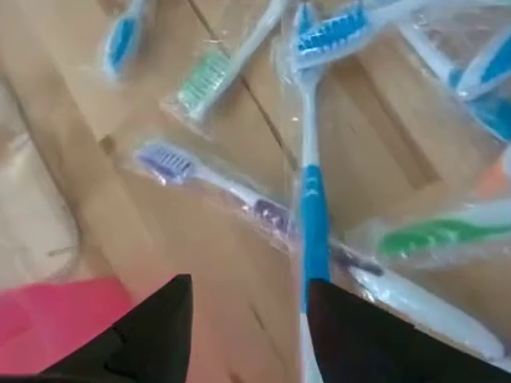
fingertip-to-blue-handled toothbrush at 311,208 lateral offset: right: 0.030 meters
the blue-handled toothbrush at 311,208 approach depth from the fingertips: 0.061 meters
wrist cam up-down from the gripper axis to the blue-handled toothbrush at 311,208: up: 0.004 meters
